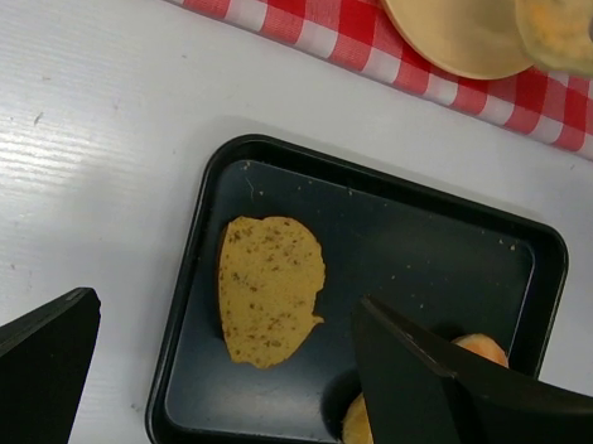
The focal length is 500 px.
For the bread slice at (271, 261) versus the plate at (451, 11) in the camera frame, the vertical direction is down.
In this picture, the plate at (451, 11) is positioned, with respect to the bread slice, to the right.
